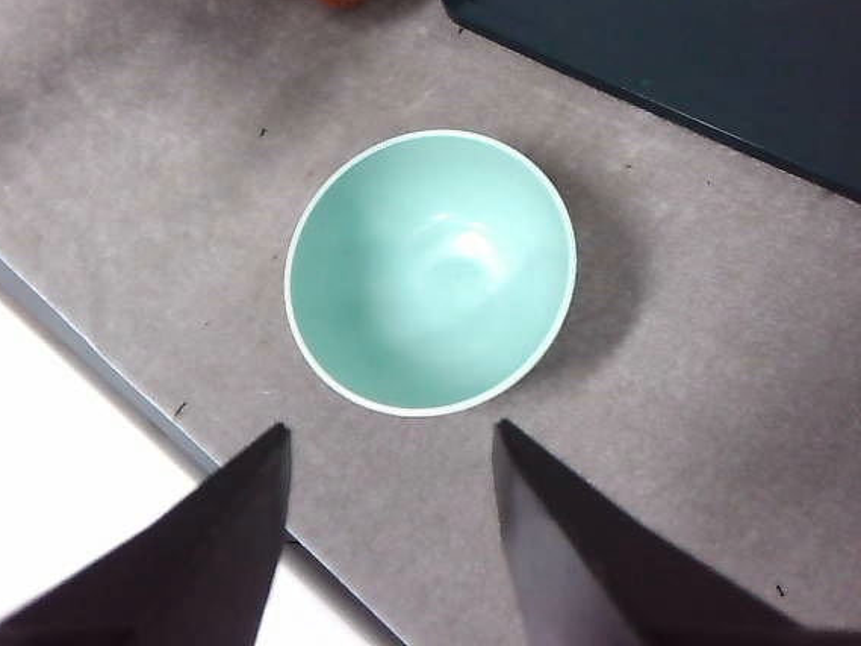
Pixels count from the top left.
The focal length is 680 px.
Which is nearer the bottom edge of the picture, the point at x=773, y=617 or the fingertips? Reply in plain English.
The point at x=773, y=617 is closer to the bottom edge than the fingertips.
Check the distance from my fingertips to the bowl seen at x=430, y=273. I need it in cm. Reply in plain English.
The bowl seen at x=430, y=273 sits 20.9 cm from the gripper's fingertips.
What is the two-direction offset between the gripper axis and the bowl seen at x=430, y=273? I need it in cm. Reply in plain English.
The alignment correction needed for the bowl seen at x=430, y=273 in the gripper's frame is 2.0 cm to the right and 4.3 cm down.
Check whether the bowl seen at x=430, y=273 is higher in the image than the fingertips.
Yes.
